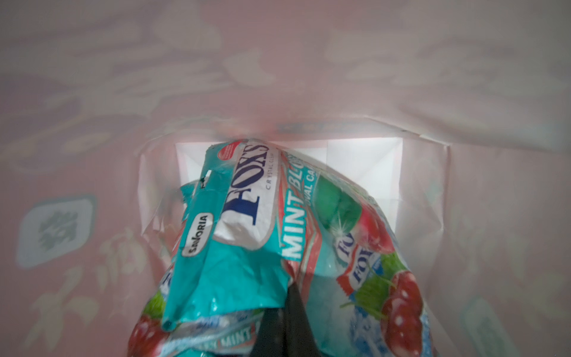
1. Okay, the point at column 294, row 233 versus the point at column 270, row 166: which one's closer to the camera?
point at column 294, row 233
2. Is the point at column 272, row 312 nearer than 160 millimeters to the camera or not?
Yes.
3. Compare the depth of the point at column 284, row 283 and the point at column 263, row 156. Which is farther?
point at column 263, row 156
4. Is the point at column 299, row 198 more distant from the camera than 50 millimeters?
Yes.
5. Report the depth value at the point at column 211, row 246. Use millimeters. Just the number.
88
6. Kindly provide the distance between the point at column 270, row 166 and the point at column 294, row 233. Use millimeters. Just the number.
42
